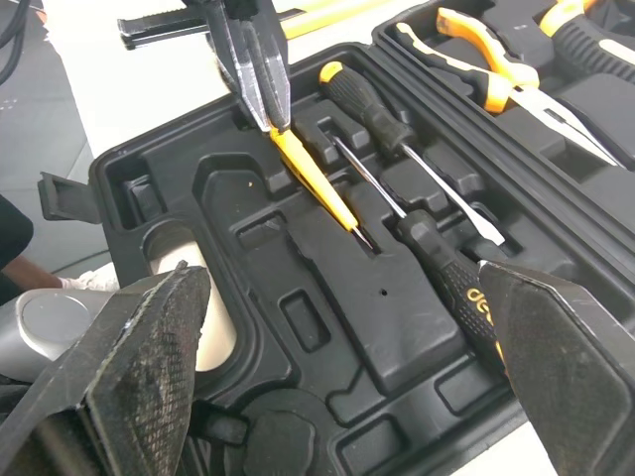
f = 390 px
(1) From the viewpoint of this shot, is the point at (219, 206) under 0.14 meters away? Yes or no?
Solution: no
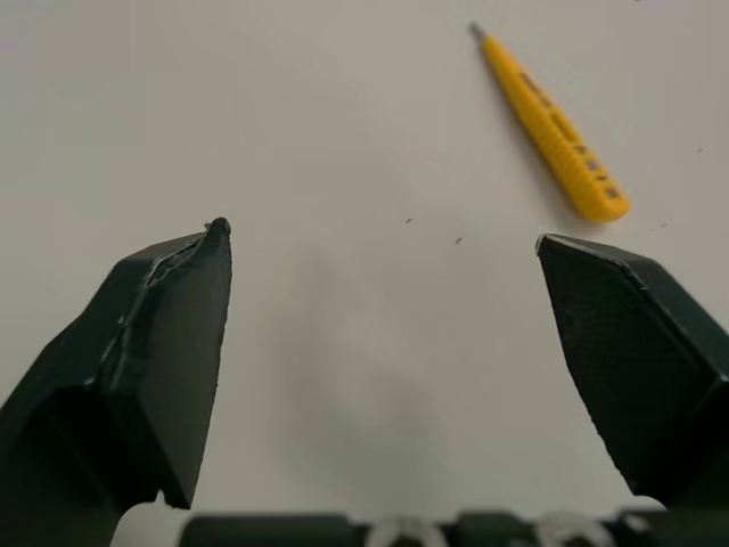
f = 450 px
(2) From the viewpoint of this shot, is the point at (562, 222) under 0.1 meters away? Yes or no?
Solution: no
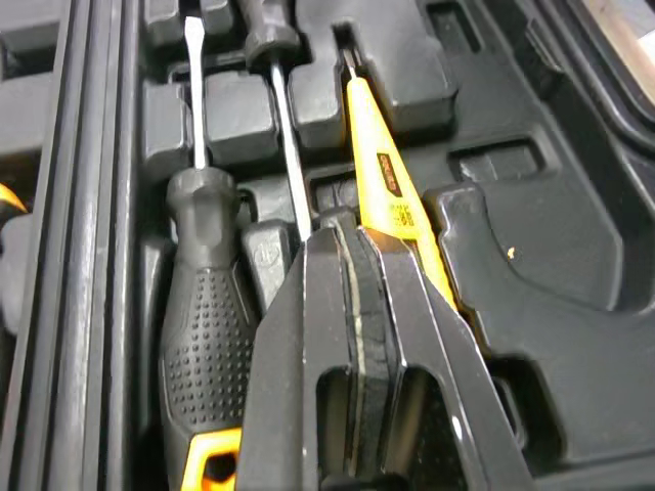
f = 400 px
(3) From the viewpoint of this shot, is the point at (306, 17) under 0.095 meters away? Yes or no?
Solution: no
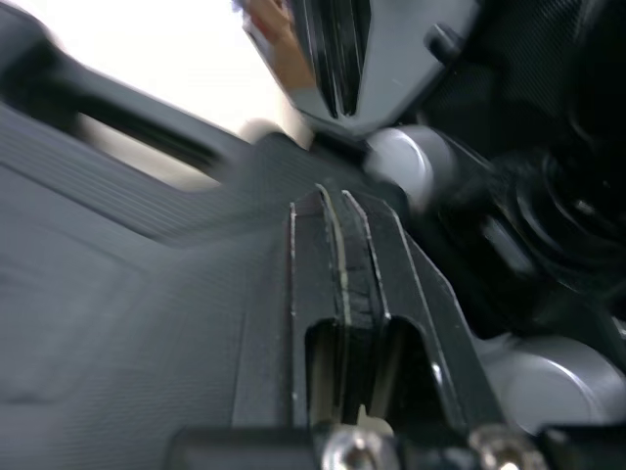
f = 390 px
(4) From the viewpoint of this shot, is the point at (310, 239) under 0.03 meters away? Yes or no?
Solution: no
